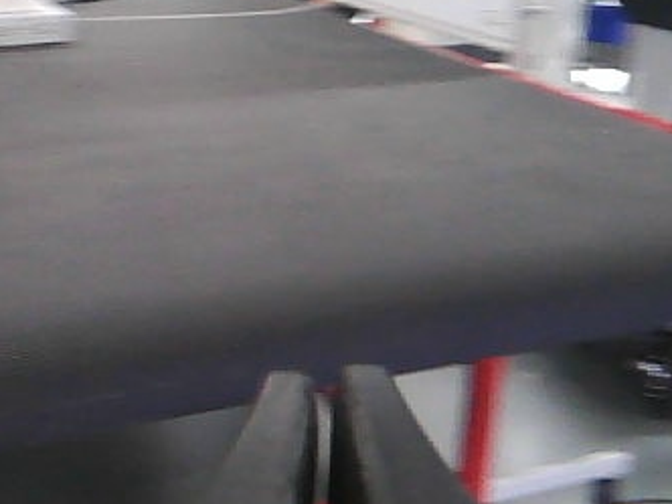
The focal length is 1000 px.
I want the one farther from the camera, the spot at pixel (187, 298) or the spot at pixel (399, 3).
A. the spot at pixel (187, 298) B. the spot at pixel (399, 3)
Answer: B.
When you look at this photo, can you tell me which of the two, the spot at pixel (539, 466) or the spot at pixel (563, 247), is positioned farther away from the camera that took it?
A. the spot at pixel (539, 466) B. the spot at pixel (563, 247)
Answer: A.
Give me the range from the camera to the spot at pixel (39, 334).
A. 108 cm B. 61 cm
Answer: B.
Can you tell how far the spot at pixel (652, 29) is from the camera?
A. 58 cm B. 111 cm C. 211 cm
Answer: C.
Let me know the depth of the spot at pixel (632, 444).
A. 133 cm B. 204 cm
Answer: B.
